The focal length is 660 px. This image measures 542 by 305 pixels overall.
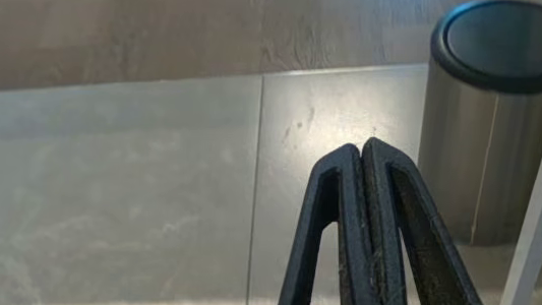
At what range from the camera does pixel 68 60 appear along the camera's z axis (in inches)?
55.19

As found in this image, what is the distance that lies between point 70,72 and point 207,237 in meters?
0.543

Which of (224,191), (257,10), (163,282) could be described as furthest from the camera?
(257,10)

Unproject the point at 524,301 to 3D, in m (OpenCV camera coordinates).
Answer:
(0.252, 0.149, 0.621)

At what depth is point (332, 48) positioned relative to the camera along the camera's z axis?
1.341 meters

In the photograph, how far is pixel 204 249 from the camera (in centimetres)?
102.2

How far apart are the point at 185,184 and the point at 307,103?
0.283 m

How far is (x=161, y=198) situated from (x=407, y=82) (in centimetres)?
51.4

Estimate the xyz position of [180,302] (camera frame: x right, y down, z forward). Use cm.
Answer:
(-13.4, 22.5, 96.2)

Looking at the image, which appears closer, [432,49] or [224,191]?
[432,49]

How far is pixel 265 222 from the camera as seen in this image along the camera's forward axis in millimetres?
1045

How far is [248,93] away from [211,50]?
6.52 inches

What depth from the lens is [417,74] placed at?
1254mm

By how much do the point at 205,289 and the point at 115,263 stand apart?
0.521ft

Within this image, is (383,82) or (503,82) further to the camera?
(383,82)

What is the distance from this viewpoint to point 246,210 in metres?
1.067

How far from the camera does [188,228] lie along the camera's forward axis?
1.058 meters

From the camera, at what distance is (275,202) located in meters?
1.070

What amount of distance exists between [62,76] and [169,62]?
0.724 feet

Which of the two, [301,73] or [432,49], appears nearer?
[432,49]

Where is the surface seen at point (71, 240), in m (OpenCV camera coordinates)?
(-0.324, 0.145, 1.066)

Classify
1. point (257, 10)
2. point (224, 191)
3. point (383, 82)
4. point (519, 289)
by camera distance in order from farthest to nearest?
point (257, 10) → point (383, 82) → point (224, 191) → point (519, 289)

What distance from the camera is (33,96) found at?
1.329 meters
